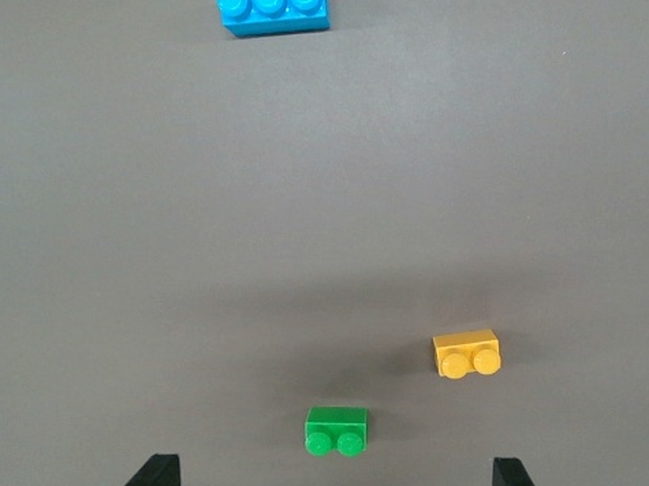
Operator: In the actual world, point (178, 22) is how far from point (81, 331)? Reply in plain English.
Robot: The distance of point (178, 22) from point (81, 331) is about 33.4 cm.
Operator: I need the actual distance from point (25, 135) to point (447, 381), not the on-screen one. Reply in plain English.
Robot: Point (25, 135) and point (447, 381) are 50.0 cm apart.
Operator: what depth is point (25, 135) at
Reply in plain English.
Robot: Seen from the camera, point (25, 135) lies at a depth of 55.9 cm.
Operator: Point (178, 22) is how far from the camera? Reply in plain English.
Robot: The camera sees point (178, 22) at a depth of 52.8 cm.
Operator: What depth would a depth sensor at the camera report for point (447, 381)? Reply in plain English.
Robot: Seen from the camera, point (447, 381) lies at a depth of 55.5 cm.
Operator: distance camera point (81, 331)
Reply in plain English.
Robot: The camera depth at point (81, 331) is 58.6 cm.
